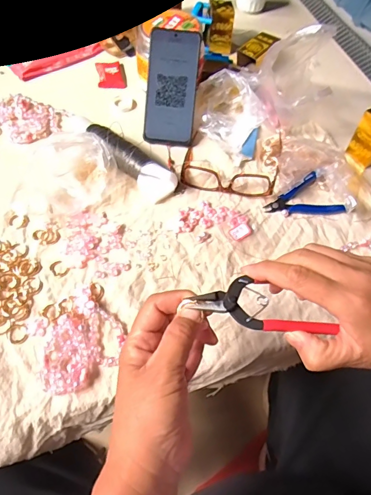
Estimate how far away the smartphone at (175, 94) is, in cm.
57.7
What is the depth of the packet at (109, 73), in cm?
66.5
